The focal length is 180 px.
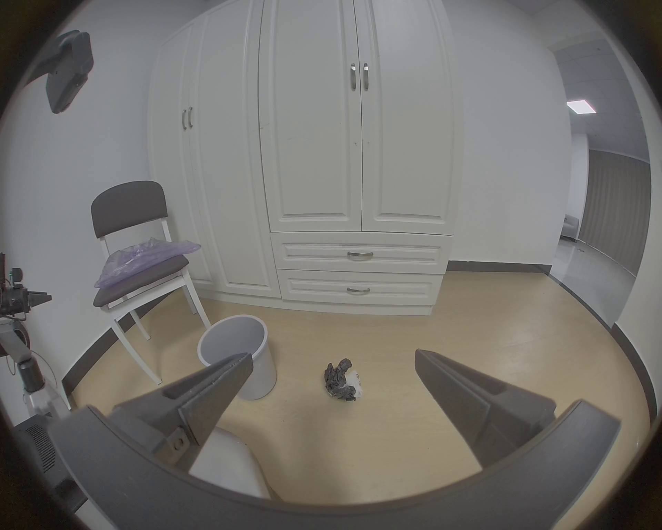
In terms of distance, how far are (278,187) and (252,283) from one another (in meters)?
0.523

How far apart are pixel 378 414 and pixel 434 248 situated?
0.664 m

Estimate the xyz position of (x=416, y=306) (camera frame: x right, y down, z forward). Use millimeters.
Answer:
(432, 210, 847)

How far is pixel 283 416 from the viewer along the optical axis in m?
0.461

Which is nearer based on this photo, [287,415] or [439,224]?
[287,415]

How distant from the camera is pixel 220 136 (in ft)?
1.937

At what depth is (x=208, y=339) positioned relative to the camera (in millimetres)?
490

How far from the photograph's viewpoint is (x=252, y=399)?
500mm

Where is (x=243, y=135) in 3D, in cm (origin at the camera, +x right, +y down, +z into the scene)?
(-36.2, -53.1, 58.7)

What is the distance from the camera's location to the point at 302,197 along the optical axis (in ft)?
2.246

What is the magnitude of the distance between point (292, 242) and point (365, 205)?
0.344 m

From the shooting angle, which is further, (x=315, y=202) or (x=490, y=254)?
(x=490, y=254)

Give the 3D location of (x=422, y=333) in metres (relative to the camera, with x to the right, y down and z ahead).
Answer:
(0.431, 0.324, 0.764)

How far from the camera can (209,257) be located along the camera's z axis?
0.880m

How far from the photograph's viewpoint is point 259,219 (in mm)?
746

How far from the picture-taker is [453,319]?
2.696 feet

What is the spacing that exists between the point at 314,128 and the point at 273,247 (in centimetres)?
52.2

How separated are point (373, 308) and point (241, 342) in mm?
629

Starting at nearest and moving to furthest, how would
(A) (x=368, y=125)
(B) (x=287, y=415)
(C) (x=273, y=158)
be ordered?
(B) (x=287, y=415) < (A) (x=368, y=125) < (C) (x=273, y=158)

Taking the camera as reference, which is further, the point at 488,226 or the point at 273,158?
the point at 488,226

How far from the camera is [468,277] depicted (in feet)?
3.888

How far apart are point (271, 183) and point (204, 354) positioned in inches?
26.16

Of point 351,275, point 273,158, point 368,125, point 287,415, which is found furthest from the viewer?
point 351,275
